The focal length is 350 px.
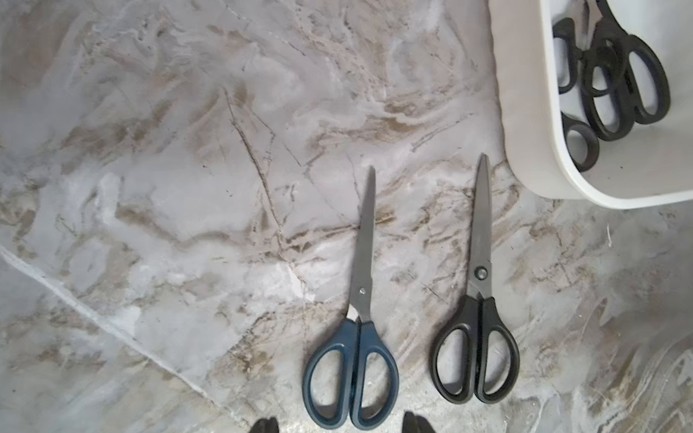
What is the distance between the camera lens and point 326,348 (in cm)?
22.6

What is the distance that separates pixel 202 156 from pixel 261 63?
6.8 centimetres

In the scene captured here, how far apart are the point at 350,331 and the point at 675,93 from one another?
299mm

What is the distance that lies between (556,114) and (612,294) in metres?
0.167

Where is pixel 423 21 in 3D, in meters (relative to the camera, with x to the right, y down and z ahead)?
(0.053, -0.126, 0.251)

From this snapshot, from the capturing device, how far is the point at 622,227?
277 millimetres

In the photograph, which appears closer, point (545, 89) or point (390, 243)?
point (545, 89)

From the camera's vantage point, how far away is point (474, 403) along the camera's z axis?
253mm

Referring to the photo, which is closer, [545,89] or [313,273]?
[545,89]

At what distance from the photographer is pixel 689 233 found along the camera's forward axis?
28.8 centimetres

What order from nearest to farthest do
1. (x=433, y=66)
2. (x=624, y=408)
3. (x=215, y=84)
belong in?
1. (x=215, y=84)
2. (x=433, y=66)
3. (x=624, y=408)

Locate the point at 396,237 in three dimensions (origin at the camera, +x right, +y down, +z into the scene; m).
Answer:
(0.035, 0.015, 0.245)

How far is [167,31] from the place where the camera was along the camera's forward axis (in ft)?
0.725

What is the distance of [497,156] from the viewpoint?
259 mm

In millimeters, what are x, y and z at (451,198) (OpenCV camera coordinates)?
(75, -11, 253)

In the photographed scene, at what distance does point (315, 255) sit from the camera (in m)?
0.234

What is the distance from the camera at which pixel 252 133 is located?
0.751ft

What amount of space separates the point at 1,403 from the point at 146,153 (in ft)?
0.534

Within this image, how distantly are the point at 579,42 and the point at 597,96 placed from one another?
0.039m

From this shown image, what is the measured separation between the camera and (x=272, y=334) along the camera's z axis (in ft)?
0.749

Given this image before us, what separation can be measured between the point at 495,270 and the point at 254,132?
19.4 cm

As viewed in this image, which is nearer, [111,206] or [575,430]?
[111,206]

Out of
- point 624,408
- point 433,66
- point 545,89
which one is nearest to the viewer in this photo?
point 545,89
